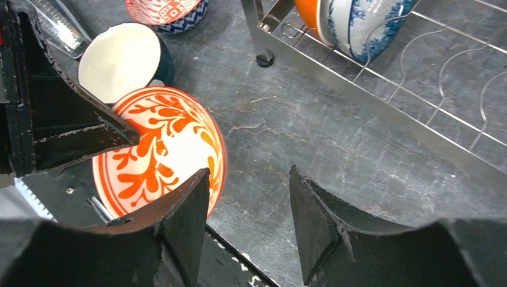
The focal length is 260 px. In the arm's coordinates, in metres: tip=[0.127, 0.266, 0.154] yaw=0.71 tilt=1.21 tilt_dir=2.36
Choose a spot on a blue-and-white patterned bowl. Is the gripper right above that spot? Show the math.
Blue-and-white patterned bowl: at (356, 16)
Spot straight below the gripper: (277, 199)
Gap right in the picture ≈ 0.082 m
Gap up in the picture ≈ 0.138 m
Picture right, in the arm's axes = (cos(yaw), sin(yaw)) = (cos(0.71), sin(0.71)) = (0.758, 0.652)
Picture up, in the arm's axes = (-sin(yaw), cos(yaw)) = (-0.652, 0.758)
Move = gap right × picture right + gap up × picture up = 0.082 × (0.758, 0.652) + 0.138 × (-0.652, 0.758) = (-0.028, 0.158) m
Target = tip + move = (0.127, 0.266) + (-0.028, 0.158) = (0.099, 0.424) m
Length of the move = √((-0.028)² + 0.158²) = 0.160 m
Lined up (within 0.02 m)? 0.160 ≥ 0.02, so no
